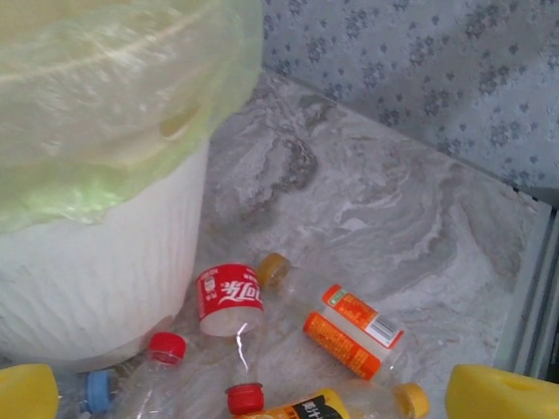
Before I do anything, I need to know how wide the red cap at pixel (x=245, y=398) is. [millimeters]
I'd estimate 30 millimeters.
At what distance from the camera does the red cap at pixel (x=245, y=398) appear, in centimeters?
Approximately 31.5 centimeters.
